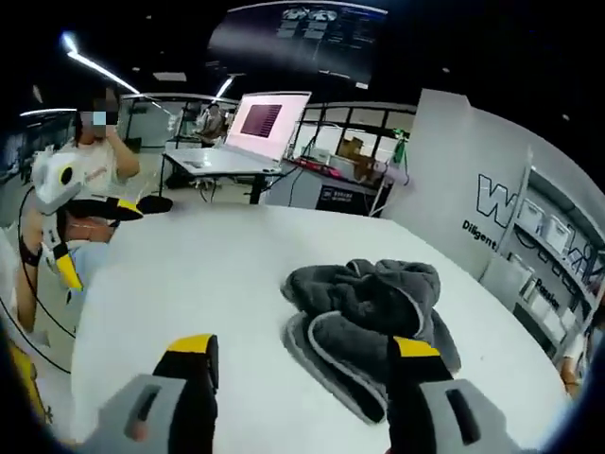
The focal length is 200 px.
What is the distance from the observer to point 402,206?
98.94 inches

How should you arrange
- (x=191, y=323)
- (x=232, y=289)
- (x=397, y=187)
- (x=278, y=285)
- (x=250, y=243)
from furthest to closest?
(x=397, y=187)
(x=250, y=243)
(x=278, y=285)
(x=232, y=289)
(x=191, y=323)

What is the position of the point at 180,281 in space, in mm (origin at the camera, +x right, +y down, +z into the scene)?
(-179, 57, 245)

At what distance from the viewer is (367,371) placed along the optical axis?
6.98 inches

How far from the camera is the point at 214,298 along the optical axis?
0.24m

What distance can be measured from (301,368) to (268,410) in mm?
65

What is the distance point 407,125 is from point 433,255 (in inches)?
131.57

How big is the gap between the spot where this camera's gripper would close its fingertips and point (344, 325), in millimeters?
107

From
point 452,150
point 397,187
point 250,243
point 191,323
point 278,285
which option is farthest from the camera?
point 397,187

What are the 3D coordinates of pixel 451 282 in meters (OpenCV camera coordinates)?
(0.519, 0.141, 0.549)

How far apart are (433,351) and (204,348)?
0.11 metres

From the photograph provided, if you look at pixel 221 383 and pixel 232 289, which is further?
pixel 232 289

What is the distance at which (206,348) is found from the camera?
7.9 cm

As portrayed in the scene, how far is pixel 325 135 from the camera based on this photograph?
4571mm

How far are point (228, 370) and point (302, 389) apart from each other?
0.263 ft

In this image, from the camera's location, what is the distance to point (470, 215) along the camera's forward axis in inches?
71.84

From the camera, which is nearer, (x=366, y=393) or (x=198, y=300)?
(x=366, y=393)

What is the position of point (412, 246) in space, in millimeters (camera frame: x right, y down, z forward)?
(466, 18, 762)

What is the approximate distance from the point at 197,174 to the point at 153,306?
10.68 inches

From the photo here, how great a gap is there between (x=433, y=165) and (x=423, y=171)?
0.17 meters

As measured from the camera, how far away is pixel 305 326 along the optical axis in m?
0.24

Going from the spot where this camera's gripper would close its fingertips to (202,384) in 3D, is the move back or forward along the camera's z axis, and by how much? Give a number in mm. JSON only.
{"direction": "back", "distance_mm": 73}

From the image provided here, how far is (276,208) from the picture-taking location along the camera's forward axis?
2.130 feet

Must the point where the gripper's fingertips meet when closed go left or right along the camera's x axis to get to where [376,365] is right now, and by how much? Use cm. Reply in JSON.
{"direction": "right", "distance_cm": 6.8}

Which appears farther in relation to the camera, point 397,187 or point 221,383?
point 397,187

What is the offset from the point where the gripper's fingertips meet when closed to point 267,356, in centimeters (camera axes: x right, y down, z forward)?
(-5.1, 7.3, 6.7)

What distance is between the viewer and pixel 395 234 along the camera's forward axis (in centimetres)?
84.6
